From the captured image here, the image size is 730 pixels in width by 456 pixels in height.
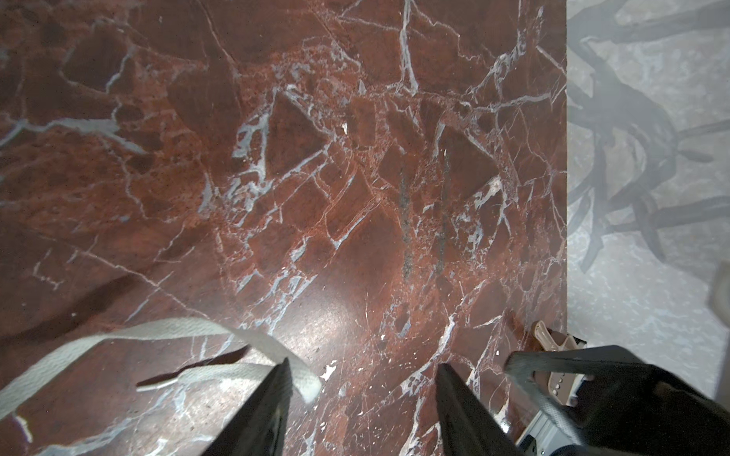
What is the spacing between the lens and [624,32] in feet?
1.130

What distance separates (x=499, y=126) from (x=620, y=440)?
251 mm

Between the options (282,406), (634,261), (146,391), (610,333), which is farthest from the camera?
(610,333)

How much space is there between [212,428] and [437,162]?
24.1 centimetres

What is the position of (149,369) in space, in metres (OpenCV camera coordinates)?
(-0.112, 0.069, 0.136)

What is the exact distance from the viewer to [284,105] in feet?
0.513

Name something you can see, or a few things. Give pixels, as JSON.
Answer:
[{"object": "loose flat lace", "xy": [172, 325]}]

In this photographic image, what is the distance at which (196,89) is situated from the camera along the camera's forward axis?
0.432 ft

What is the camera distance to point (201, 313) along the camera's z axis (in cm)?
14.5

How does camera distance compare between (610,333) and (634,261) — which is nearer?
(634,261)

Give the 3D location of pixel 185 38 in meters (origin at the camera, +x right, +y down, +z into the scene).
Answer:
(-0.087, -0.086, 0.127)

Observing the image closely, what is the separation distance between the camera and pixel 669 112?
338 millimetres

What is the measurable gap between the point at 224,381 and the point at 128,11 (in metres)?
0.181

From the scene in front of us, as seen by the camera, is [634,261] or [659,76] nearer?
[659,76]

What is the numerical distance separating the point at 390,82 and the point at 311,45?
0.062 m

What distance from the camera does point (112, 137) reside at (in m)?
0.117

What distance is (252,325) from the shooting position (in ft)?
0.531

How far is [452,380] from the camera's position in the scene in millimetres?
82
